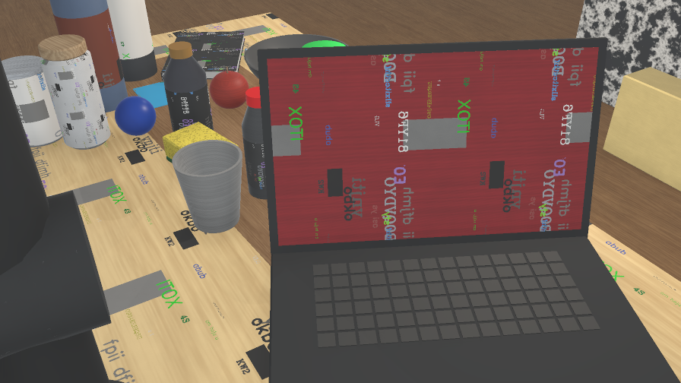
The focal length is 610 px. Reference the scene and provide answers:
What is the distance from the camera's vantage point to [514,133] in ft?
2.105

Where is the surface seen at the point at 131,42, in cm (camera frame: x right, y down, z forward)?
(-34.3, -24.5, 100.9)

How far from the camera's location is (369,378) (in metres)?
0.528

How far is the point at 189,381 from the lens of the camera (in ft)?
1.778

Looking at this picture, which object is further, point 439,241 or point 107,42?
point 107,42

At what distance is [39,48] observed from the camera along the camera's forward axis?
0.786m

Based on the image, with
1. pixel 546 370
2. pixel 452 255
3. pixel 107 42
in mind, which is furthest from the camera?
pixel 107 42

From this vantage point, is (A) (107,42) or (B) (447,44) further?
(A) (107,42)

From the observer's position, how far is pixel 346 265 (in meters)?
0.645

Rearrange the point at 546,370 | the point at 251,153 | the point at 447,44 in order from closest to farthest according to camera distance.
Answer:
the point at 546,370, the point at 447,44, the point at 251,153

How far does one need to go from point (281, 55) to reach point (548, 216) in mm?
335

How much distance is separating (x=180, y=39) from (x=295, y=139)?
640mm

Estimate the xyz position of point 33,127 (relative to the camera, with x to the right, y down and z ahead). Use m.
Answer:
(-0.424, -0.089, 0.849)

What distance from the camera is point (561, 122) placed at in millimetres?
642

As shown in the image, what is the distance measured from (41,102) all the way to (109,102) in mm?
121

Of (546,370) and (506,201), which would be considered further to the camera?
(506,201)

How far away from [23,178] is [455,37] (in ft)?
8.910

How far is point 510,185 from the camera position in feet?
2.162

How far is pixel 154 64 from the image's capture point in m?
1.065

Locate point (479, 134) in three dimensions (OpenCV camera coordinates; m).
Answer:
(0.144, -0.059, 0.639)

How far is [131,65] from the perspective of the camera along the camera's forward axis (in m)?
1.030

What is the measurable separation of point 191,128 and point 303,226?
10.82 inches

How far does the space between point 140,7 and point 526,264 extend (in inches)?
28.72
